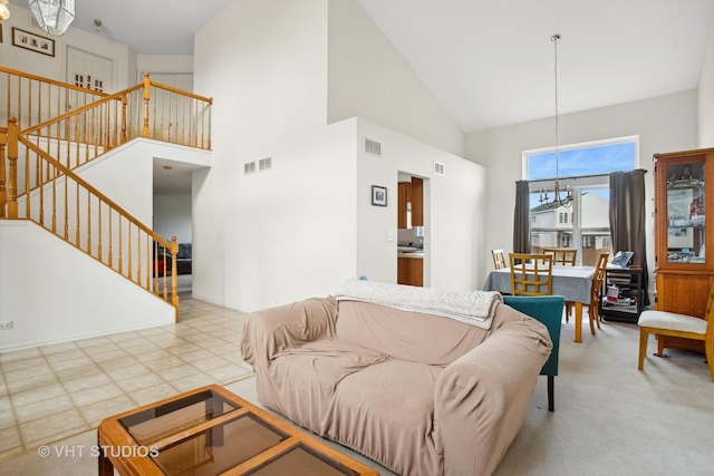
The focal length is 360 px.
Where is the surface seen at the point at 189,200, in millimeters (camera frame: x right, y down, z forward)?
(-5479, -1238, 11664)

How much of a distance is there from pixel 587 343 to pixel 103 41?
10148 millimetres

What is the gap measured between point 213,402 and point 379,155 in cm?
342

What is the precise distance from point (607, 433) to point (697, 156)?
123 inches

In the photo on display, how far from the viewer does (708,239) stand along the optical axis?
11.6ft

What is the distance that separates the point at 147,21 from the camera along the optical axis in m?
6.98

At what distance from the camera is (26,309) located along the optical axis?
152 inches

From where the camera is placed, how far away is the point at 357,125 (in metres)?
4.17

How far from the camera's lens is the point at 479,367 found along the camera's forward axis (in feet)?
5.06

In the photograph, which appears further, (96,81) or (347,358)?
(96,81)

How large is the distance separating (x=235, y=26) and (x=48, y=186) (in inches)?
153

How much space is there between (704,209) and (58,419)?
5819 millimetres

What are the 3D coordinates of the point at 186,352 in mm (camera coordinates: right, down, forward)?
(-1789, 1209, 3760)

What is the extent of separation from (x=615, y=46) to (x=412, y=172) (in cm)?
313

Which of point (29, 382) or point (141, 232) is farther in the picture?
point (141, 232)

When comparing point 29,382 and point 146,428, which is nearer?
point 146,428

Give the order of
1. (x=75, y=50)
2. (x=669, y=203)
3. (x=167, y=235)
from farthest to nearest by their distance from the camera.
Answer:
(x=167, y=235), (x=75, y=50), (x=669, y=203)

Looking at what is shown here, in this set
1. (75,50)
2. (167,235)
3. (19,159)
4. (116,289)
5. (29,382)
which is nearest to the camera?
(29,382)

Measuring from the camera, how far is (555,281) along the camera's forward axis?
4.29 metres

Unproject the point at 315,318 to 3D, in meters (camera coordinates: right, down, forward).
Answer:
(-0.33, 0.63, 2.78)

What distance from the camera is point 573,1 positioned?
4277 millimetres

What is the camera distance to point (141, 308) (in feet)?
15.4

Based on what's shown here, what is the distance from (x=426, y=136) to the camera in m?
6.41
